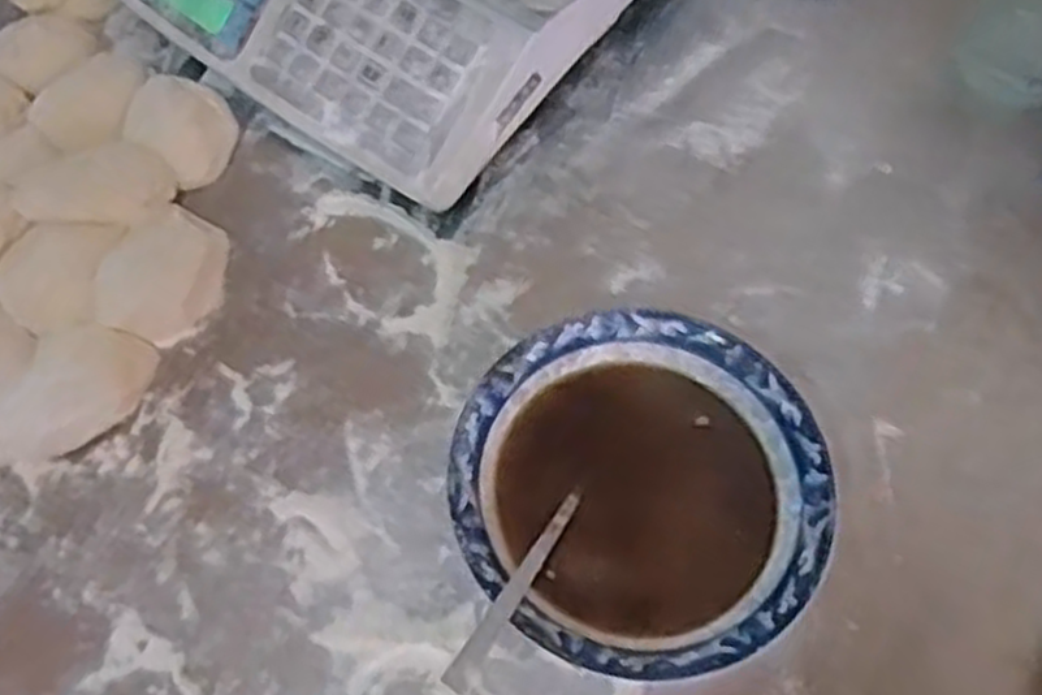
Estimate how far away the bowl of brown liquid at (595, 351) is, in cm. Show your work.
Endpoints: (445, 490), (837, 490)
Real span ~ 19.4 cm
Span in pixels = 837 - 445 = 392 px
Focal length ~ 1010 px
Distance = focal length * real span / span in pixels = 1010 * 19.4 / 392 = 50.0 cm
